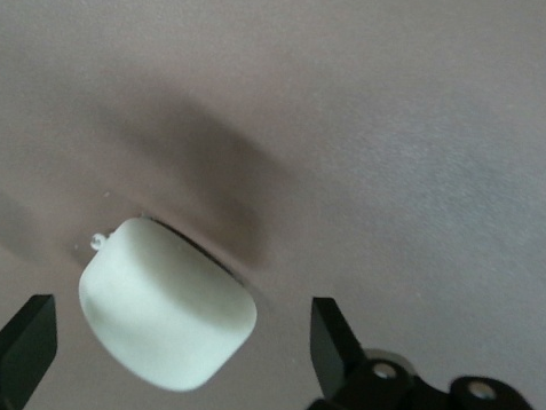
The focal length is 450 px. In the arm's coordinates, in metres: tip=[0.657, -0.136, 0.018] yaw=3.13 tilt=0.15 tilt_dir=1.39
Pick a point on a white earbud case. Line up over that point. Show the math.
White earbud case: pixel (166, 304)
Going straight down, the gripper lands at: (182, 323)
Error right in the picture: about -0.004 m
Error up in the picture: about 0.015 m
Picture right, in the arm's axes = (cos(yaw), sin(yaw)) = (cos(3.13), sin(3.13)) = (-1.000, 0.012)
Picture up, in the arm's axes = (-sin(yaw), cos(yaw)) = (-0.012, -1.000)
Move = error right * picture right + error up * picture up = -0.004 * (-1.000, 0.012) + 0.015 * (-0.012, -1.000) = (0.004, -0.015) m
New position = tip + move = (0.657, -0.136) + (0.004, -0.015) = (0.661, -0.151) m
Length of the move = sqrt(0.004^2 + (-0.015)^2) = 0.016 m
Lined up before moving (within 0.02 m)? 0.016 < 0.02, so yes
